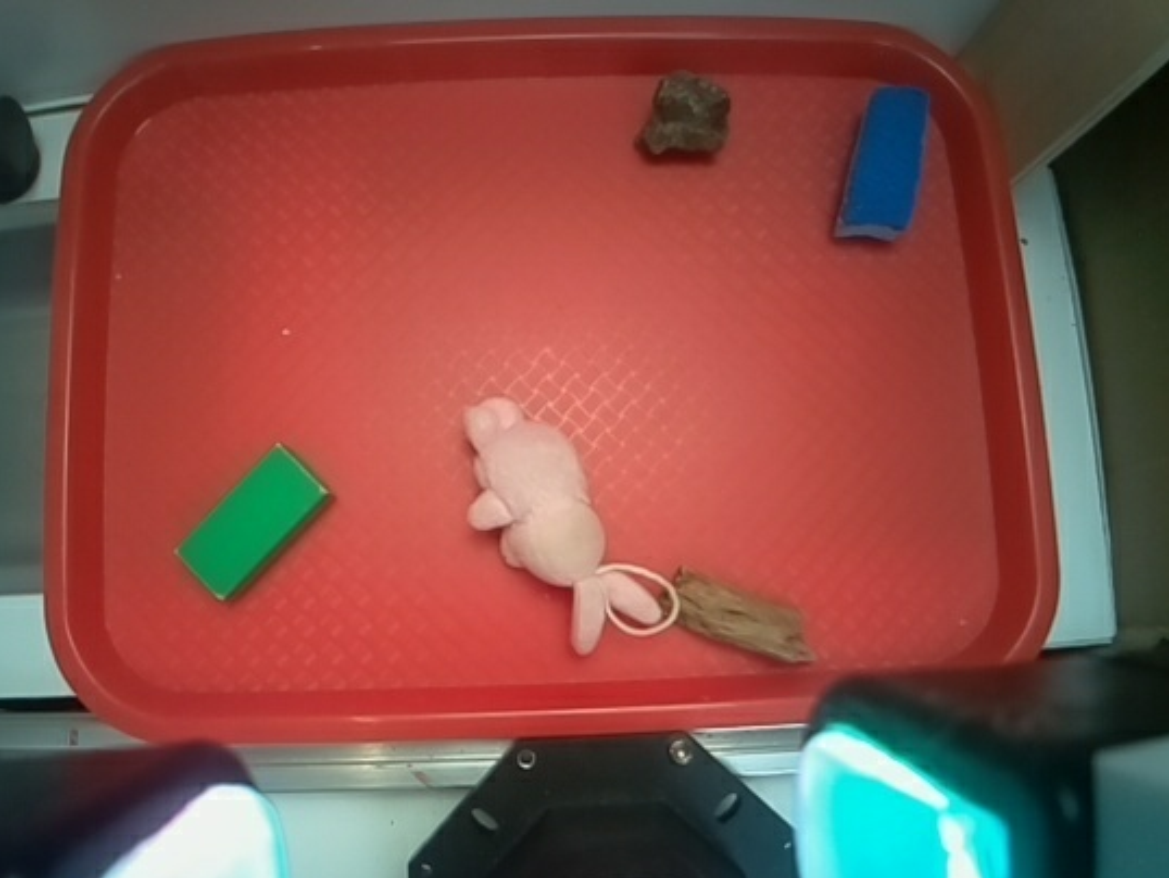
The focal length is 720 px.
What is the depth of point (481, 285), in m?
0.304
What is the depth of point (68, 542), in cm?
28.2
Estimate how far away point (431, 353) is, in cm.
30.2
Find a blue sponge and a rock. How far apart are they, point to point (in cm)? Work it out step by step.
Blue sponge: at (885, 164), depth: about 29.6 cm
Rock: at (685, 114), depth: about 29.9 cm
Offset across the image: about 8.8 cm
Depth offset = 29.9 - 29.6 = 0.3 cm
Total distance = sqrt(offset across the image^2 + depth offset^2) = sqrt(8.8^2 + 0.3^2) = 8.8 cm
